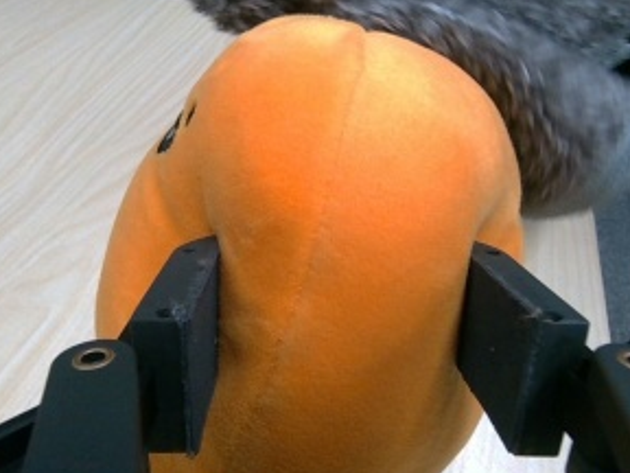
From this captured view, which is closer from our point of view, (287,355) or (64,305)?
(287,355)

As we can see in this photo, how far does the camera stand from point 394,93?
3.24 inches

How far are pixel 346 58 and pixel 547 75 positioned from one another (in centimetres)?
7.8

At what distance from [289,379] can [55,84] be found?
34.0 cm

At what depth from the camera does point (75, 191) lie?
0.256 m

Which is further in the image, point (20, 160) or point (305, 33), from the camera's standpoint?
point (20, 160)

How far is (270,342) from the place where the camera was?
8.0cm

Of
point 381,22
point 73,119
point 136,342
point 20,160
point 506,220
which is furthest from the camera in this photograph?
point 73,119

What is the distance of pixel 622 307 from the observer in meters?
1.054

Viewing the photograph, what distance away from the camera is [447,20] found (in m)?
0.127

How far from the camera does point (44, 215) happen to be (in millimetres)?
243

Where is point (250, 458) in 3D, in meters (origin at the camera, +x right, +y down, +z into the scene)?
(-0.012, 0.040, 0.083)

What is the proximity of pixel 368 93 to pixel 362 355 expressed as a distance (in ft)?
0.146

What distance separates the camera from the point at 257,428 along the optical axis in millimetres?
82

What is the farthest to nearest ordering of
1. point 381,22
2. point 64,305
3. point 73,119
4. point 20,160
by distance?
point 73,119 → point 20,160 → point 64,305 → point 381,22

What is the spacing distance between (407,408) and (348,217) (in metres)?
0.038

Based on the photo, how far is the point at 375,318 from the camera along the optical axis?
80 millimetres

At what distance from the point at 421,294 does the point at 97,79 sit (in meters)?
0.337

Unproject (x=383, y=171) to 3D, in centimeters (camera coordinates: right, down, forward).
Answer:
(1.1, -1.1, 7.9)

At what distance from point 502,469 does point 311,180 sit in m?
0.141

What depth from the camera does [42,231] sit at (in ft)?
0.774

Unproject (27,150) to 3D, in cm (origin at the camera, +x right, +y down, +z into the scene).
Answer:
(-17.6, -5.3, 28.1)

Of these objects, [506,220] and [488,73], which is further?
[488,73]
